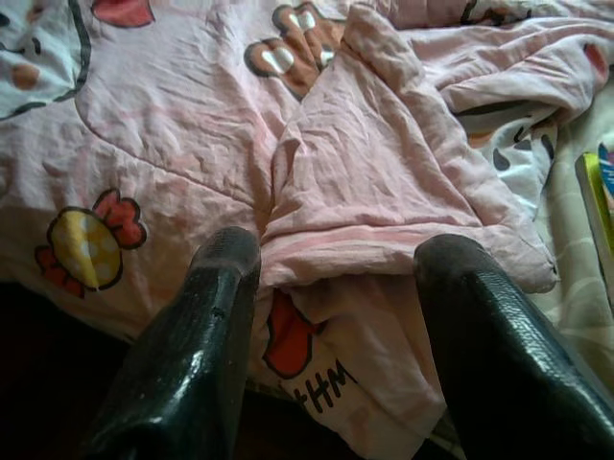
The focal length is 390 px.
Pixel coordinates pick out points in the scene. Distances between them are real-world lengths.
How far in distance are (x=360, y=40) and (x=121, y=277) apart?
339 mm

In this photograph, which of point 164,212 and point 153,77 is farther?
point 153,77

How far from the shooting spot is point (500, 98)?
0.389 meters

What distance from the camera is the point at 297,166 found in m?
0.311

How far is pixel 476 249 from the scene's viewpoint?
8.8cm

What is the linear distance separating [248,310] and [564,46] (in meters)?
0.509

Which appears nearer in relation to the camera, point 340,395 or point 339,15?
point 340,395

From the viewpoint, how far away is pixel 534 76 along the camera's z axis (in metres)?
0.402

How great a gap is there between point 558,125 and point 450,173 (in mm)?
192

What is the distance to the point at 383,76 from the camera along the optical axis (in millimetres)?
387

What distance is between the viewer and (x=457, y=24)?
0.516 m

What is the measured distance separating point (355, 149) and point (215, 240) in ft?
0.834

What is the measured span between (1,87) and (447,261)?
1.508 ft

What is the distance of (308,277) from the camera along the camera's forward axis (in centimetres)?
25.1

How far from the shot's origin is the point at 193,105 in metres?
0.391

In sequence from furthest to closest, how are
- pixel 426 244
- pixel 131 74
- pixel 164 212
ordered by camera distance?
pixel 131 74
pixel 164 212
pixel 426 244

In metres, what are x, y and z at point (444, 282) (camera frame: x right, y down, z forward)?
(0.029, 0.011, 0.082)

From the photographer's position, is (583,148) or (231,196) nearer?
(231,196)

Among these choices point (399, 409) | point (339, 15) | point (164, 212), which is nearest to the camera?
point (399, 409)

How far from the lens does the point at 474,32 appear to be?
485 millimetres

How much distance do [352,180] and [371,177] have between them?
1.7cm

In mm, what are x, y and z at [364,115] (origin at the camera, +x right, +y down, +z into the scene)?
(52, -108, 366)

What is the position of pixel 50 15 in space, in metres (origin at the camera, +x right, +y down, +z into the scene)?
(-0.284, -0.235, 0.424)
